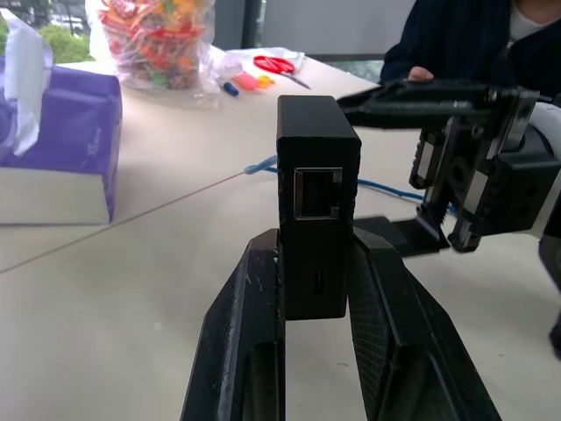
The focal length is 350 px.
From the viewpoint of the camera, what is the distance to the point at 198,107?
0.436 m

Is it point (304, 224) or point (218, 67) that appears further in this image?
point (218, 67)

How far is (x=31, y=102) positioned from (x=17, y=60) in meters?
0.028

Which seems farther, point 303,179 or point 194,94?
point 194,94

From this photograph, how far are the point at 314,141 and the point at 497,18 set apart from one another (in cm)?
100.6

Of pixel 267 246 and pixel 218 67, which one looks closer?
pixel 267 246

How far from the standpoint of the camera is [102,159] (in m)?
0.230

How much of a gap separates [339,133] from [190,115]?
1.199 feet

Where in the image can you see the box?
(316, 174)

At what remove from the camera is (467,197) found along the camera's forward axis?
6.13 inches

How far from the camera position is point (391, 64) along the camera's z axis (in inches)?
34.88

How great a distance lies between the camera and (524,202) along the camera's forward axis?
0.478 feet

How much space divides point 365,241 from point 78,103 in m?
0.236

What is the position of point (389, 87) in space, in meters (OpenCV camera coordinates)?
(0.039, -0.045, 0.125)

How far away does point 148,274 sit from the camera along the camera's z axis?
0.749ft

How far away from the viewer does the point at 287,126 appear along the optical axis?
0.090 meters

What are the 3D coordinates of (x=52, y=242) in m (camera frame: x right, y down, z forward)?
(-0.156, 0.022, 0.232)

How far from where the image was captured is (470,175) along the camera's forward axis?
15.3 centimetres
